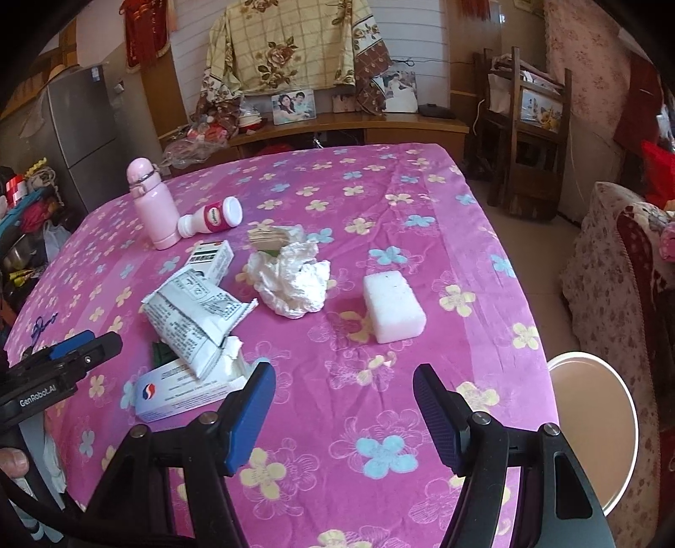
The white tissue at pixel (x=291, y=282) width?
~74 millimetres

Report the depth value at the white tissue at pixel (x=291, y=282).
~230 millimetres

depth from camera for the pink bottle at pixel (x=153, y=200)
~313 millimetres

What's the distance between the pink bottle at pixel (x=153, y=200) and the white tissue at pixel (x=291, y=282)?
~305 millimetres

